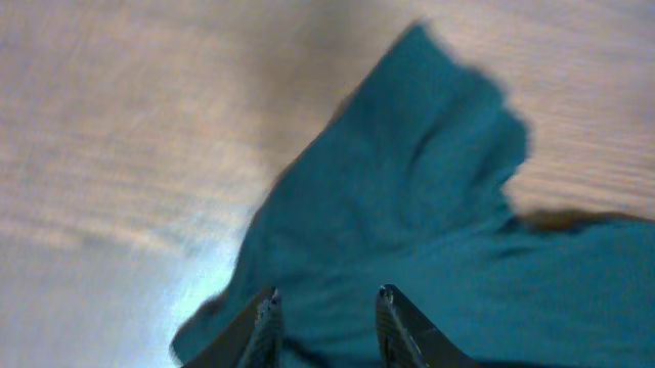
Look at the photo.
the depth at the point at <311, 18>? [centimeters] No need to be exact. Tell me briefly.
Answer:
About 22 centimetres from the camera.
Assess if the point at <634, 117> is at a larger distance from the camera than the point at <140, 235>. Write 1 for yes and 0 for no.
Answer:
1
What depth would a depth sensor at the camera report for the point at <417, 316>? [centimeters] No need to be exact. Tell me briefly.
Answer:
Looks like 7 centimetres.
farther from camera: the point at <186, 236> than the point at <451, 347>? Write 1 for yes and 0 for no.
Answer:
1
